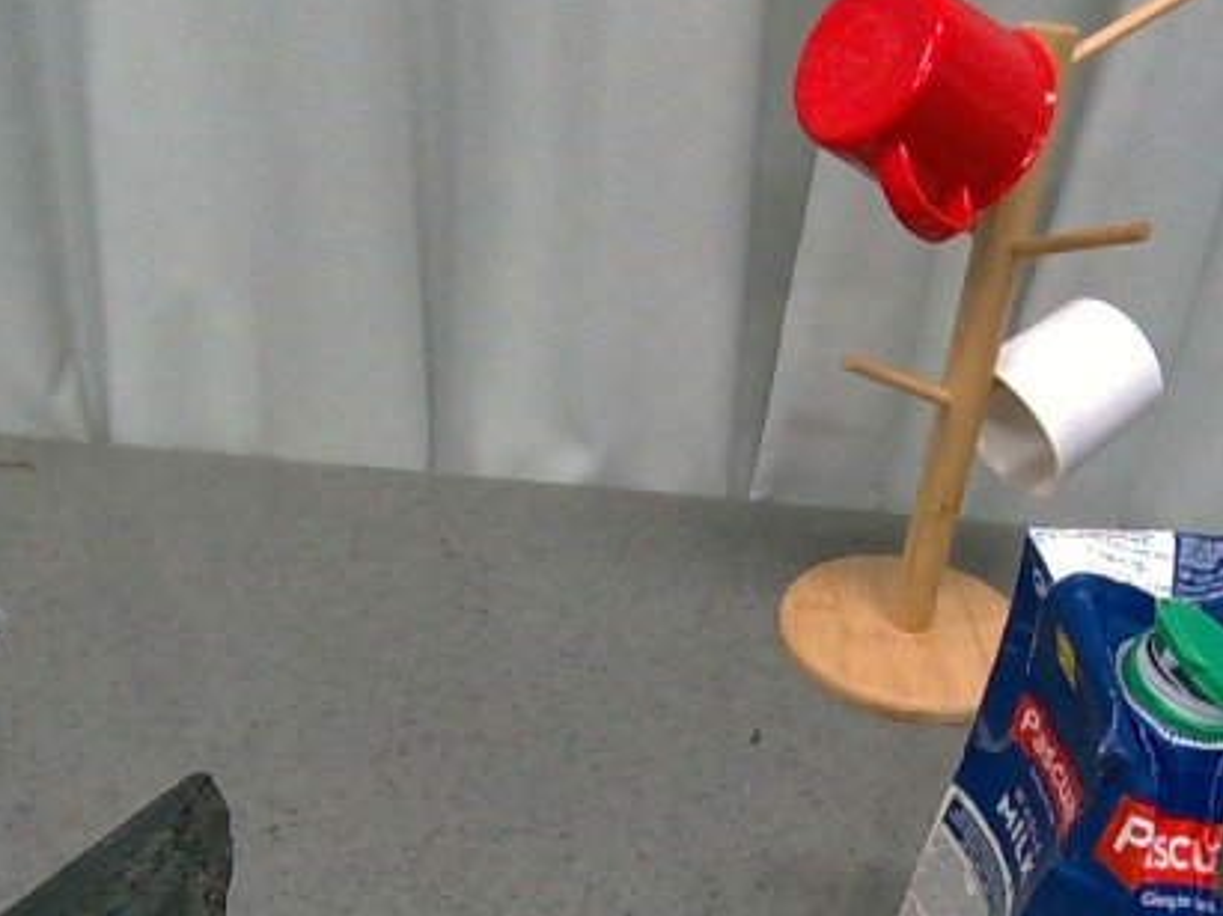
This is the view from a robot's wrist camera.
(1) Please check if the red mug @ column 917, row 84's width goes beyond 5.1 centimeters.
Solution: Yes.
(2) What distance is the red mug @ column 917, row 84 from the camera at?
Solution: Around 40.0 centimeters.
